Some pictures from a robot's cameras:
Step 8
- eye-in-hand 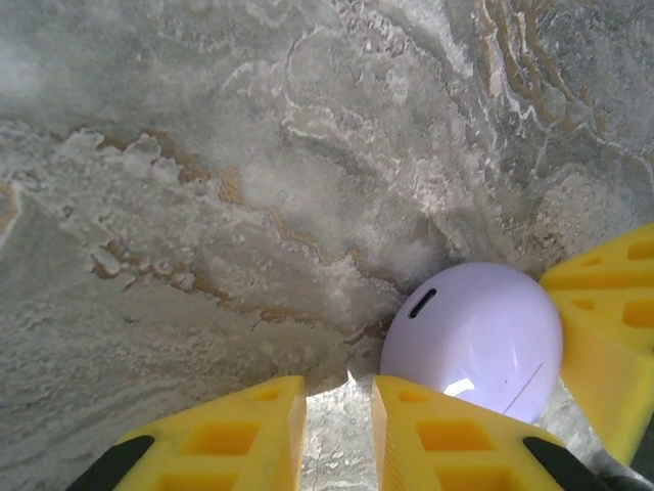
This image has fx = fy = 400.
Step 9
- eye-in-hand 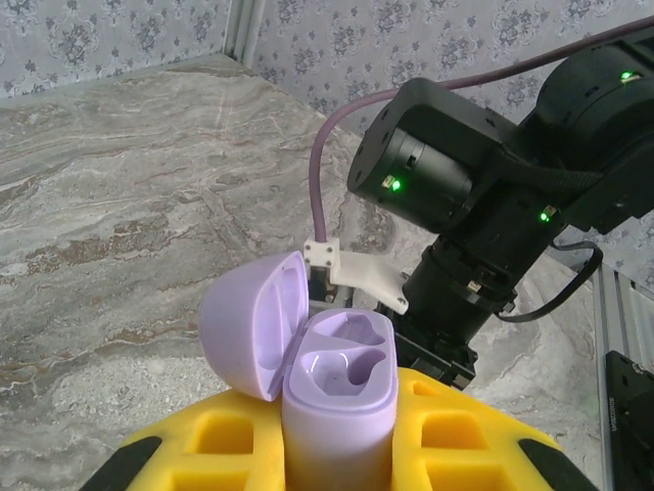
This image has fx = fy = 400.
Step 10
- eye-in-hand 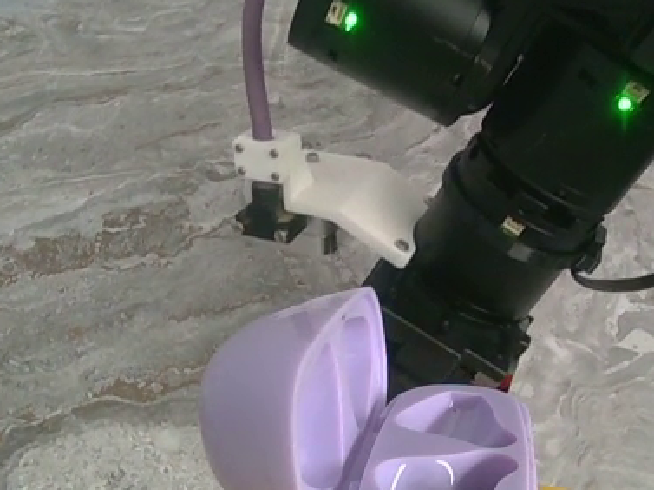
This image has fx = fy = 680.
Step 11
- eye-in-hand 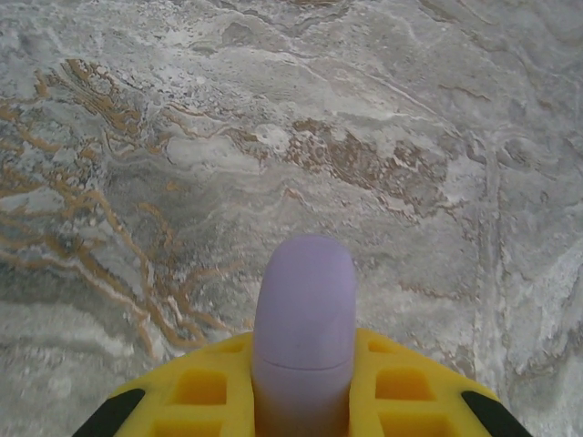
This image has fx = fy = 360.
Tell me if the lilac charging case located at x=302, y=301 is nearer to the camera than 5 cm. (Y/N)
N
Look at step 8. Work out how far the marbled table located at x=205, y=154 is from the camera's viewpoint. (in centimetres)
7.4 cm
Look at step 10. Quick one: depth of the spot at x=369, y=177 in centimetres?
27.3 cm
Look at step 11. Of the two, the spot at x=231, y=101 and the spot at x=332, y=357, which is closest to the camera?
the spot at x=332, y=357
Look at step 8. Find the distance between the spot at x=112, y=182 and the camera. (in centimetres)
6.8 cm
